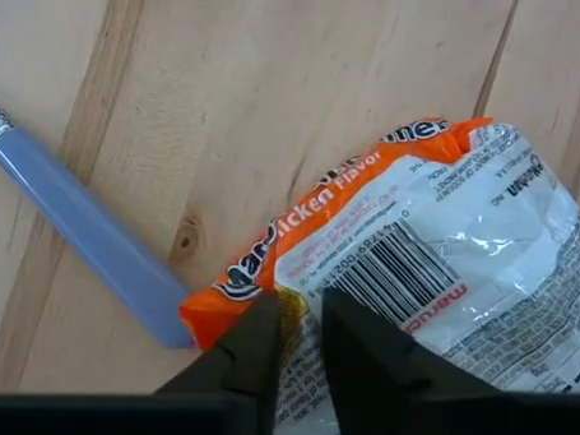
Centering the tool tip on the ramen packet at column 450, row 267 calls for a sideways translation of 3 centimetres right.
